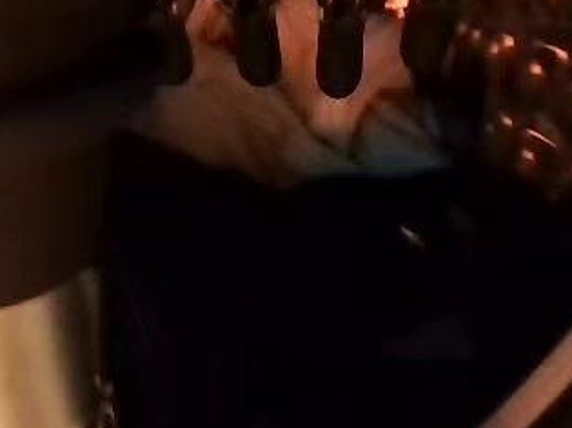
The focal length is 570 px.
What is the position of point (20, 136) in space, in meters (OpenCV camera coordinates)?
(-0.026, -0.008, 0.056)

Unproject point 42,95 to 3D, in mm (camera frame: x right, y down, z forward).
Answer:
(-24, -12, 56)

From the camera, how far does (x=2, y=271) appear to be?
0.066 m

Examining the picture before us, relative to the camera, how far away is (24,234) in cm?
6.4

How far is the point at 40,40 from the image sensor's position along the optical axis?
0.173 ft

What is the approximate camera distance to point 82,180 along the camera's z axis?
65 mm

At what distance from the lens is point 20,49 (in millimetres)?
52

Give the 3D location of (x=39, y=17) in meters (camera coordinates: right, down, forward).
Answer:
(-0.022, -0.018, 0.051)

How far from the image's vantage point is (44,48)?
5.4 cm

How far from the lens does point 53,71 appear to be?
55 mm

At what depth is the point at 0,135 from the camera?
55 mm

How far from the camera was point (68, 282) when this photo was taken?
0.238 ft
